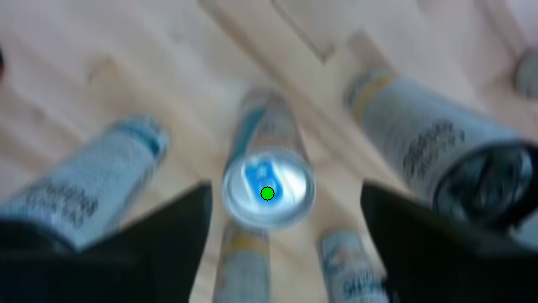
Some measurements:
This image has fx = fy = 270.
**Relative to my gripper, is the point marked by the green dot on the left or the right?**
Left.

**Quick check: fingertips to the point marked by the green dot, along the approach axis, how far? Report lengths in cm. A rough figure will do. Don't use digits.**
Four centimetres.

